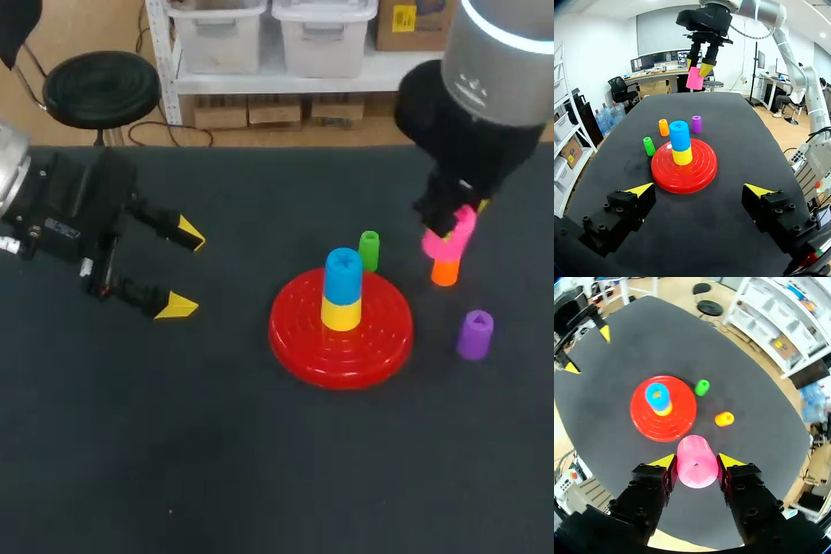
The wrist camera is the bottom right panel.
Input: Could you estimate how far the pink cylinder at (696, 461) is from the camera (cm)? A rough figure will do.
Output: 8 centimetres
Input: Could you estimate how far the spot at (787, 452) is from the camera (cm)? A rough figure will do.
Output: 35 centimetres
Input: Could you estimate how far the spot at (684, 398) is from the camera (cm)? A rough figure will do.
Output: 30 centimetres
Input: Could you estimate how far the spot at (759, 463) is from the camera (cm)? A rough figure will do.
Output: 33 centimetres
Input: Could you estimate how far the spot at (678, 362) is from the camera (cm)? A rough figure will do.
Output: 34 centimetres
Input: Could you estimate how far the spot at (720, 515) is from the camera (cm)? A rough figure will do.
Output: 28 centimetres
